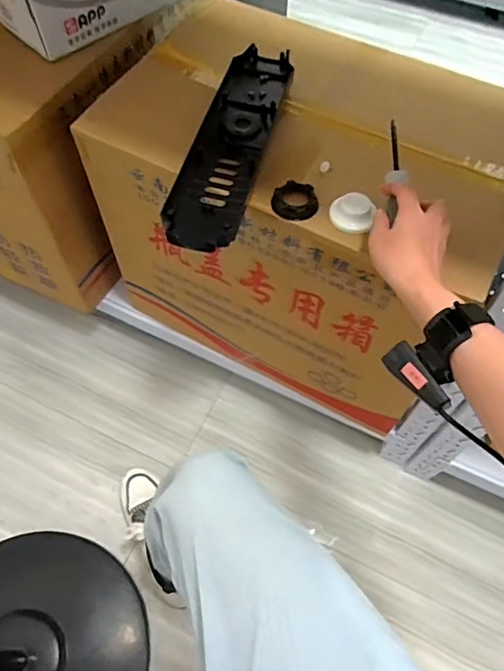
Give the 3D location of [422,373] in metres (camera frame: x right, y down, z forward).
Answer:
(0.154, 0.034, 0.464)

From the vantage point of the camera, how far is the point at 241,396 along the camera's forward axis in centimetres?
116.6

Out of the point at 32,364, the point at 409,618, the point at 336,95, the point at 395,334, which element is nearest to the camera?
the point at 395,334

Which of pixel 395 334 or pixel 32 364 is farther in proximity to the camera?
pixel 32 364

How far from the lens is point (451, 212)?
690 mm

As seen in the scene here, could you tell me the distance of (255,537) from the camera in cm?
49.7

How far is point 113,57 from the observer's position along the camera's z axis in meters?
0.837

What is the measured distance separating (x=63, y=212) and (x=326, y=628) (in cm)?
73.3

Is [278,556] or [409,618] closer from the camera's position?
[278,556]

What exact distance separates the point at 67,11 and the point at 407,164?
1.770ft

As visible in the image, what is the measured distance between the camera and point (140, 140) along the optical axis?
724 mm

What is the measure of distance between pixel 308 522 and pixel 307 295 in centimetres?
54.5

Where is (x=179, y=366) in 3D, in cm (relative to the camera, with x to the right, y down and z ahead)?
(-17.0, 7.4, 121.0)

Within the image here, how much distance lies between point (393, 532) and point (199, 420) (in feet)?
1.505

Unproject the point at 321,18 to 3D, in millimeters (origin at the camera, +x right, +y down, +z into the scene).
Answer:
(280, -1279, 2077)

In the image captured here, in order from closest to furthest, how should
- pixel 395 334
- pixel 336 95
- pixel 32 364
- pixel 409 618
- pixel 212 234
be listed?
pixel 212 234
pixel 395 334
pixel 336 95
pixel 409 618
pixel 32 364

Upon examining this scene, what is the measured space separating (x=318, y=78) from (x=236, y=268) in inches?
12.14

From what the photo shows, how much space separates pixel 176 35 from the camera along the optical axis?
2.661 ft

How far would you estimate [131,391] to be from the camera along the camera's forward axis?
45.83 inches

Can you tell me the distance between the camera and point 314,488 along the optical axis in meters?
1.080

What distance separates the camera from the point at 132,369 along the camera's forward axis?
1.198m

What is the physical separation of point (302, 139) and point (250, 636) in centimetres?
59.2

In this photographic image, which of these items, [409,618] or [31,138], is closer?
[31,138]
